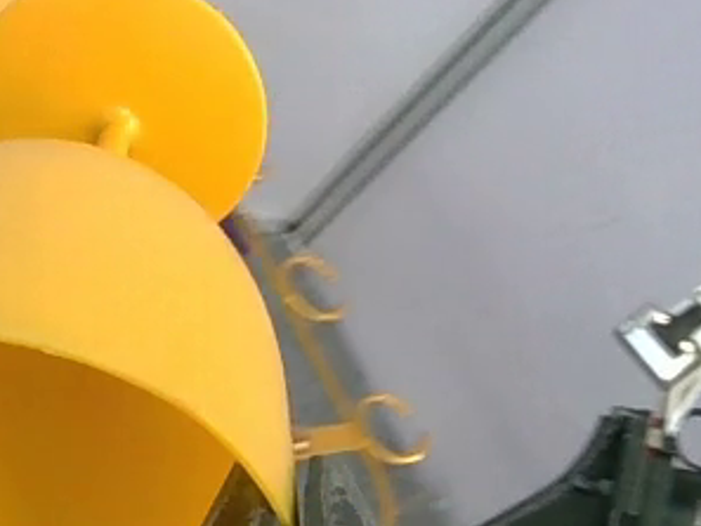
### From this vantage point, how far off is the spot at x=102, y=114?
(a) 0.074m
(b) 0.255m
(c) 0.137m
b

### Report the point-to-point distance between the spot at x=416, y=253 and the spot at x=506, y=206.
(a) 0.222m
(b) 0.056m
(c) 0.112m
c

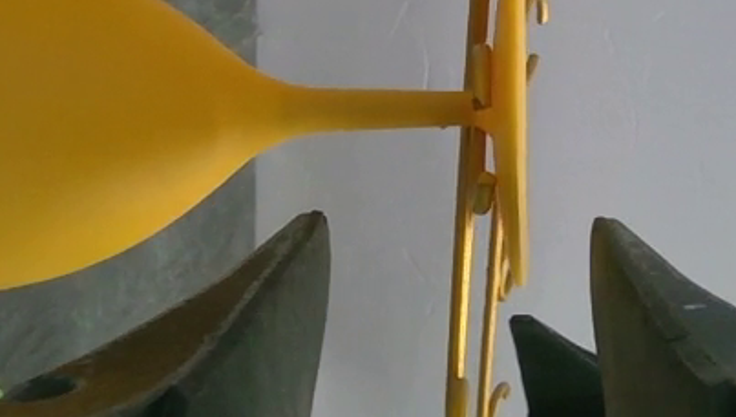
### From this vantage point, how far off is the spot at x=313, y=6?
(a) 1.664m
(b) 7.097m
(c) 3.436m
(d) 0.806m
d

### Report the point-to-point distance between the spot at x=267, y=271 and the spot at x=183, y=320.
0.018m

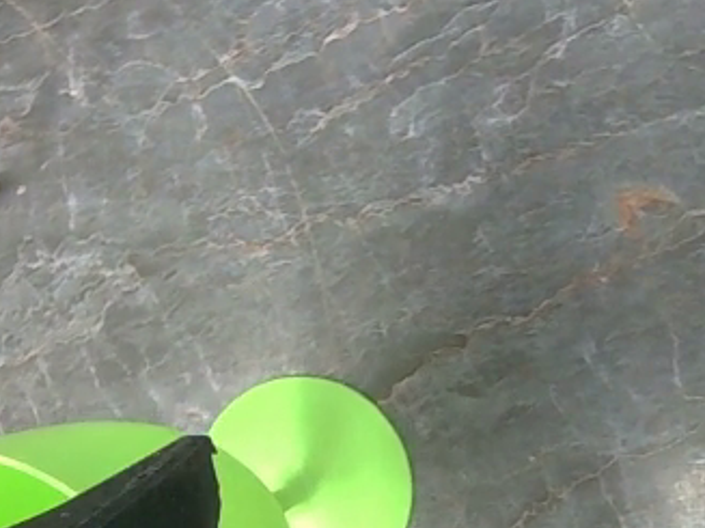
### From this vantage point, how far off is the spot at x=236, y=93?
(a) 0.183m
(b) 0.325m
b

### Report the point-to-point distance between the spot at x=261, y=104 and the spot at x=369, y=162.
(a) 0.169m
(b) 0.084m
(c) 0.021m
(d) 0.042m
d

